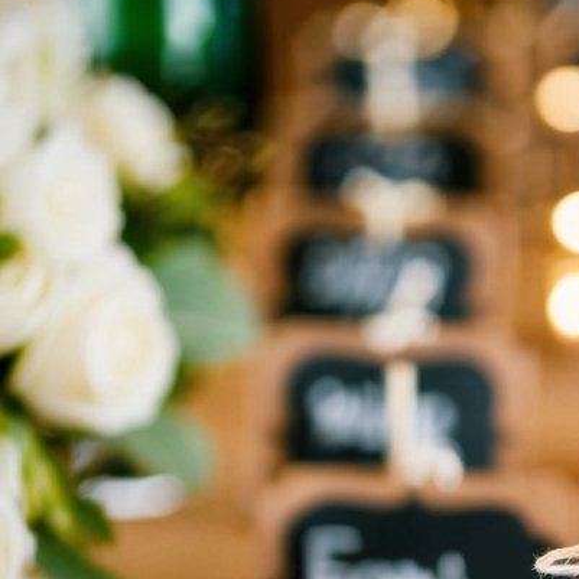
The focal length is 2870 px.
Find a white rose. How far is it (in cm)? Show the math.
Location: (103, 351)
Edge pixels: (70, 425), (139, 264)
Apparent size = √((139 − 70)² + (425 − 264)²) = 175 px
Real size ≈ 4.8 cm
Depth = focal length × real size / apparent size = 2870 × 4.8 / 175 = 78.7 cm
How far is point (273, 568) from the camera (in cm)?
88.7
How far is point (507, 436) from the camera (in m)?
0.989
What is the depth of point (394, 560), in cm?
87.6
